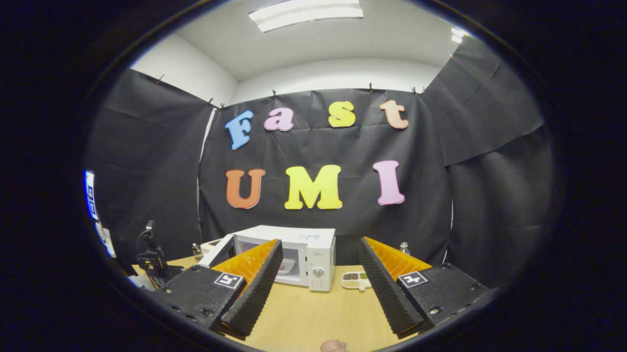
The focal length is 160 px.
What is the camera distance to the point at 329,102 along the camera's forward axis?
102.7cm

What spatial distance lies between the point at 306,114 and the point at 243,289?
3.771 ft

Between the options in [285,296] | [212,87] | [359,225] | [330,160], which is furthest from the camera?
[212,87]

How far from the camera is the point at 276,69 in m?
1.60

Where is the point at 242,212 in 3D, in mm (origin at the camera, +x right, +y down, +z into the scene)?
(-493, 258, 957)

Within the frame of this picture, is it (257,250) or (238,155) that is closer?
(257,250)

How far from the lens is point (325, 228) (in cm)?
87.2

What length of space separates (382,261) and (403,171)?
2.938 feet

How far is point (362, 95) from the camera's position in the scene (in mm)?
999

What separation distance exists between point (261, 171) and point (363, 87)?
1.11 meters

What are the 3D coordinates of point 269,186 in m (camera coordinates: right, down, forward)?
(-0.293, 0.052, 0.968)

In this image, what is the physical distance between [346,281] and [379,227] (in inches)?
16.38

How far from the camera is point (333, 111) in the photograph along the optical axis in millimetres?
1008

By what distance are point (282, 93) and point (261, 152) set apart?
0.64 meters

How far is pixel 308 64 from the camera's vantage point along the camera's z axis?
148.9 cm

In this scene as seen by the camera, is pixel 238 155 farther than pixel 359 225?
Yes

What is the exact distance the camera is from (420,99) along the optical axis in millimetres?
902

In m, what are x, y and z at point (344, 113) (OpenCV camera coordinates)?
(0.208, -0.523, 0.991)

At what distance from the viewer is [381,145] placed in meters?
0.91

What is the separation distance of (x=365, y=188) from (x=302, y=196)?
14.94 inches

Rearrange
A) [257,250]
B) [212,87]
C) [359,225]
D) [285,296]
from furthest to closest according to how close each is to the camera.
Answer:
[212,87] → [359,225] → [285,296] → [257,250]

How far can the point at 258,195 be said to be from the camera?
3.162 ft

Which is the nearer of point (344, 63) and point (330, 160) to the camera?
point (330, 160)
